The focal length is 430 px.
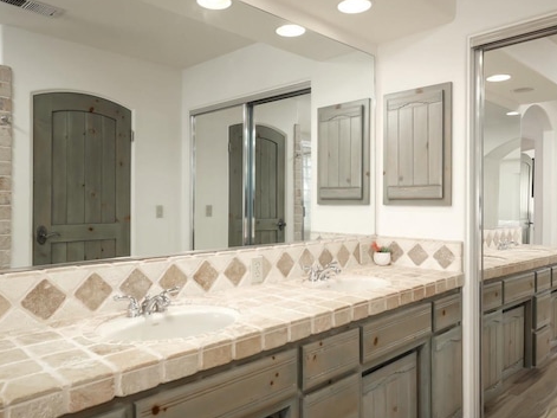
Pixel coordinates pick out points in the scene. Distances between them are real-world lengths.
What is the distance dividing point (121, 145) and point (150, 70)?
13.6 inches

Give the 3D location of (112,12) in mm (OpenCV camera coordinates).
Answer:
(-646, -767, 1664)

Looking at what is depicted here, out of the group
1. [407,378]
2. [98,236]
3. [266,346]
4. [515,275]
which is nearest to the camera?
[266,346]

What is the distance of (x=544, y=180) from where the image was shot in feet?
7.39

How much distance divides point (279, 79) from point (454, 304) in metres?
1.55

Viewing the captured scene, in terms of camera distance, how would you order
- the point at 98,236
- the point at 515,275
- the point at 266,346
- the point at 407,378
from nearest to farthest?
the point at 266,346
the point at 98,236
the point at 407,378
the point at 515,275

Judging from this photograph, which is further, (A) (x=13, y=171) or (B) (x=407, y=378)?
(B) (x=407, y=378)

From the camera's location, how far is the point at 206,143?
6.58 feet

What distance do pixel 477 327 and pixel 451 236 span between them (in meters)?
0.53

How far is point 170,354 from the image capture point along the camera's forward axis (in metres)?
1.14

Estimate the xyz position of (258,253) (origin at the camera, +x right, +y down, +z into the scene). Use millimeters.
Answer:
(-99, 223, 2141)

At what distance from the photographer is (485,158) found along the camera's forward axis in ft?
7.99

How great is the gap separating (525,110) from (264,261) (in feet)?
5.39

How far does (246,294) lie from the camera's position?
1909 mm

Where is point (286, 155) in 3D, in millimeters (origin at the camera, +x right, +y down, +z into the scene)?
(47, -301, 2412)

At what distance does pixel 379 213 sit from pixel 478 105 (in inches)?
34.5

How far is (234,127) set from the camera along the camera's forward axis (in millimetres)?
2134

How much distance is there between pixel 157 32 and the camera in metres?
1.81

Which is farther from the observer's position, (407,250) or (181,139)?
(407,250)

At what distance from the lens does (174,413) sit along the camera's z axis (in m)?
1.15

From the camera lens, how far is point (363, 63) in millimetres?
2739

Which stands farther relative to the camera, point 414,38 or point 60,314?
point 414,38

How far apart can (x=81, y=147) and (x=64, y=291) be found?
517 mm
